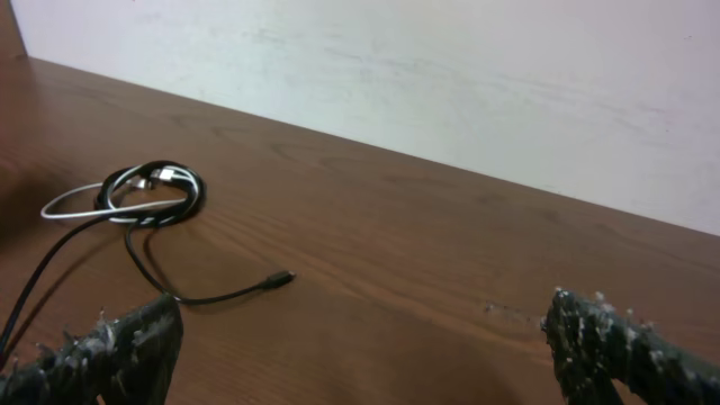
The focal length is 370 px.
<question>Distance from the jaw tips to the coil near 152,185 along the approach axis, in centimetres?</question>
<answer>33.3 centimetres ahead.</answer>
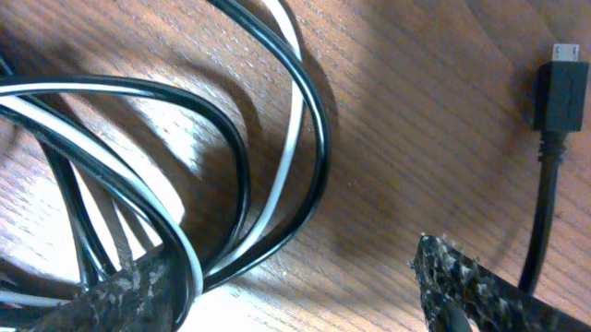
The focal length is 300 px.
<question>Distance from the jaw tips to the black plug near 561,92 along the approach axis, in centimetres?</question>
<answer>2.1 centimetres ahead.</answer>
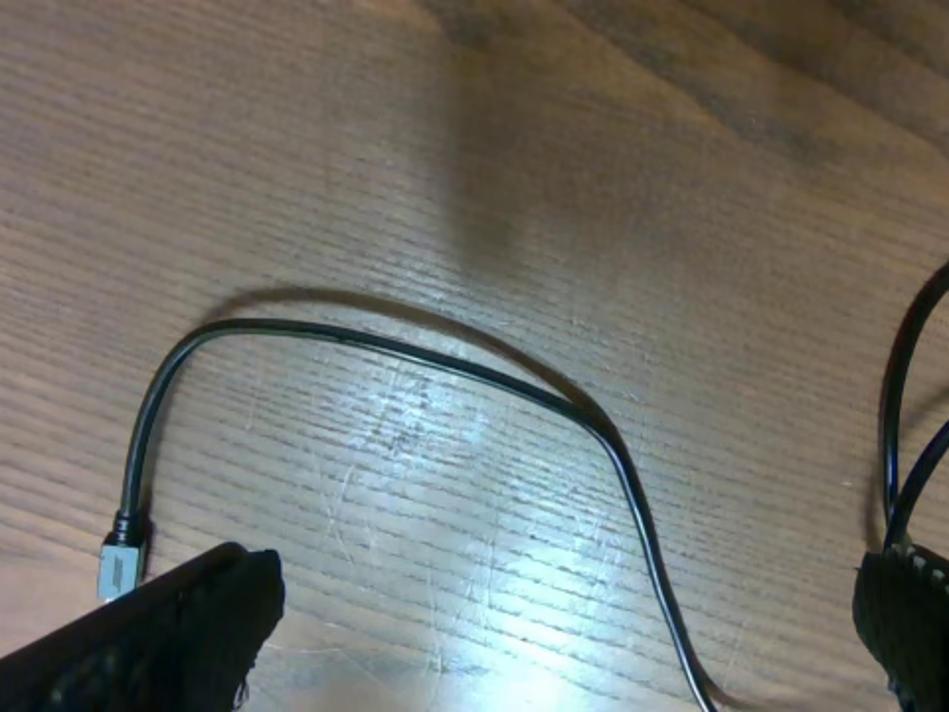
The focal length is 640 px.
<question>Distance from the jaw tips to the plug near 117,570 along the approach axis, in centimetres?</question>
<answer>7.4 centimetres ahead.</answer>
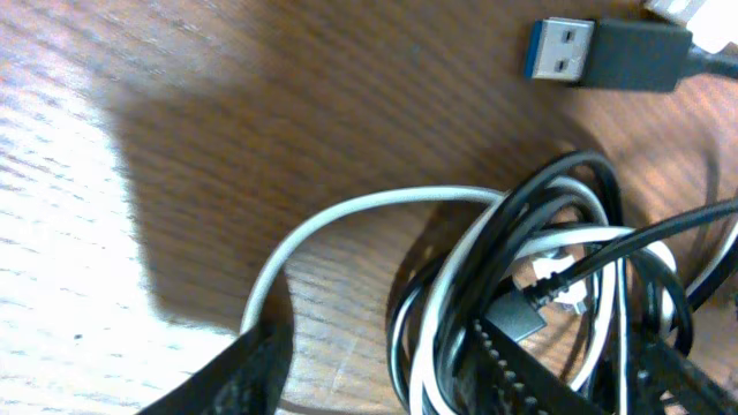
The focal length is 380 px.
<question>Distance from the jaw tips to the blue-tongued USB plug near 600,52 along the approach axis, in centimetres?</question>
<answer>2.1 centimetres ahead.</answer>
